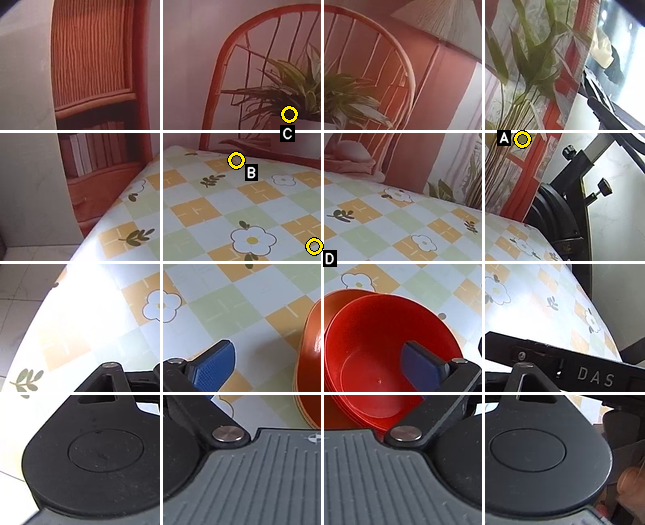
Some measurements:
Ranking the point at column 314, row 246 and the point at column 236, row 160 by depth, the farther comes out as the point at column 236, row 160.
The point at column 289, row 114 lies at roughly 55 cm from the camera.
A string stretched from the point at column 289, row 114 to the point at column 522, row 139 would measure 61 cm.
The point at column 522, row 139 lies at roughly 61 cm from the camera.
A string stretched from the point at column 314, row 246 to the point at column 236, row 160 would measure 26 cm.
